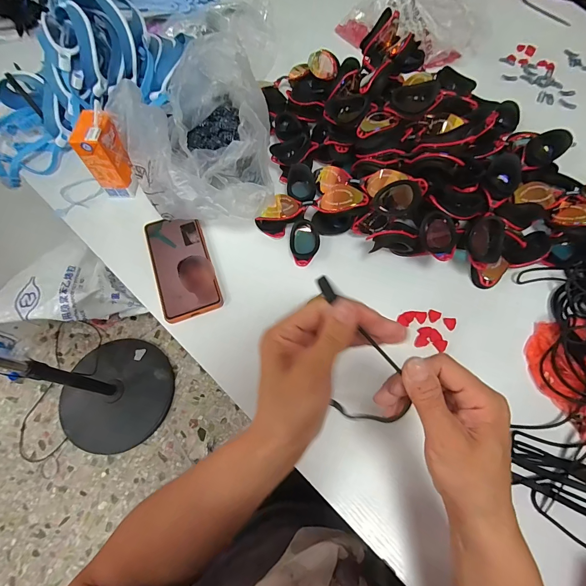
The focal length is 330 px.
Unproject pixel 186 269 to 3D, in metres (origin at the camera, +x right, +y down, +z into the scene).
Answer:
(-0.145, -0.033, 0.456)

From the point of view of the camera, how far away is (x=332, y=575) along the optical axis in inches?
11.82

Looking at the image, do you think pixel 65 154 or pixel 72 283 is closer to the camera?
pixel 65 154

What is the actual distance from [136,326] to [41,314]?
1.119ft

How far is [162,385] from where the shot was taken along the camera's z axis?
1.156 metres

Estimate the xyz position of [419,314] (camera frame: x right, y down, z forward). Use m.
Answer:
(0.165, 0.028, 0.434)

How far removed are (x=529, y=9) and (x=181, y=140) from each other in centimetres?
83.6

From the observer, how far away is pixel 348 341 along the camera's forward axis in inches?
8.80

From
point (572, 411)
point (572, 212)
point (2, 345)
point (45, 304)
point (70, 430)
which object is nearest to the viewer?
point (572, 411)

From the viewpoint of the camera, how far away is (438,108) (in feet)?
1.569

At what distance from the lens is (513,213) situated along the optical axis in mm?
442

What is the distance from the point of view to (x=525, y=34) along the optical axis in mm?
692

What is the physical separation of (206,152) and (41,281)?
82.0 cm

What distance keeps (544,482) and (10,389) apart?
1.529 meters

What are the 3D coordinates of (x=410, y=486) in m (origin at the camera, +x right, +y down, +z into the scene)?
(0.129, 0.212, 0.366)

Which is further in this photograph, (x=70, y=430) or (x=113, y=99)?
(x=70, y=430)

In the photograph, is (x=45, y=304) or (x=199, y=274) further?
(x=45, y=304)

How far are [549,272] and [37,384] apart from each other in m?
1.489

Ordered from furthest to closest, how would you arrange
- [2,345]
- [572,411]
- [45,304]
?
[2,345]
[45,304]
[572,411]

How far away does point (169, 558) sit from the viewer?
0.244 meters

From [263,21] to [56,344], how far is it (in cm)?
128.5

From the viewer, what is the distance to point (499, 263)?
1.438ft

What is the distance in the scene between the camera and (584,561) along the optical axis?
12.79 inches
